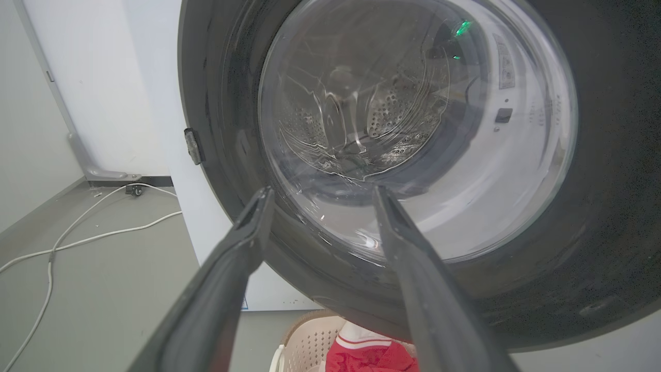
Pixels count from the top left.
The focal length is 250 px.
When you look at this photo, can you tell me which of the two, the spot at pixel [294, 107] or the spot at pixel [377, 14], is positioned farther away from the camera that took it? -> It would be the spot at pixel [294, 107].
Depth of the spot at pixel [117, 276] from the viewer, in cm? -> Around 69.7cm.
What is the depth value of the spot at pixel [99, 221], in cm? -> Approximately 89.3cm.
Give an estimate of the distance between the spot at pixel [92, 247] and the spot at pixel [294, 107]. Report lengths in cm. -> Estimated: 87.8cm.
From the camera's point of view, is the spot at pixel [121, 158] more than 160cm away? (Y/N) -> N.
